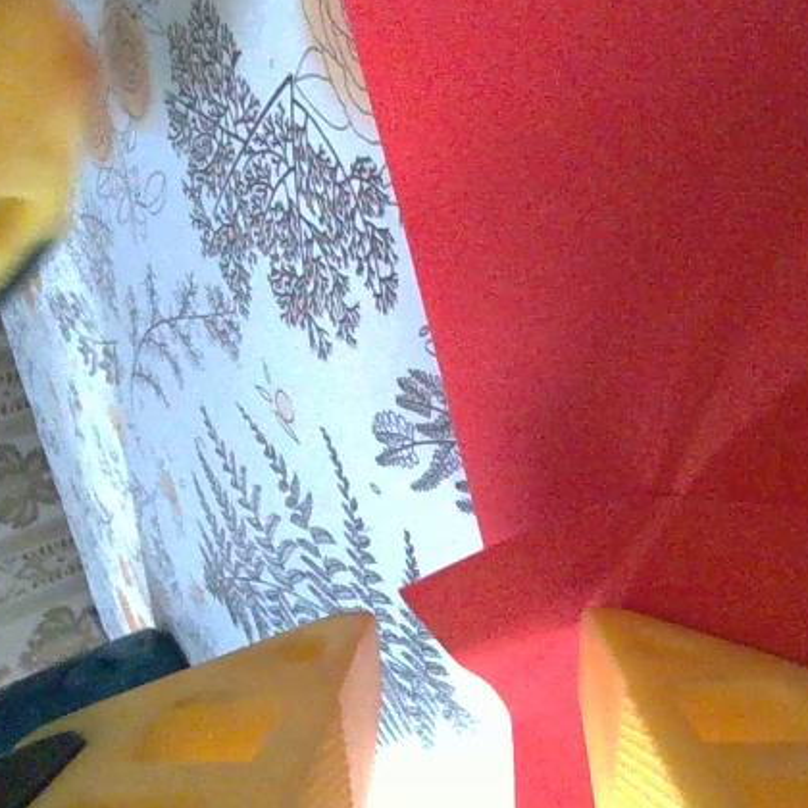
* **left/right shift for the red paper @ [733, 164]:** Right 0.8 in.
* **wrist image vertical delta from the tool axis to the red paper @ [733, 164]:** Up 2.4 in.
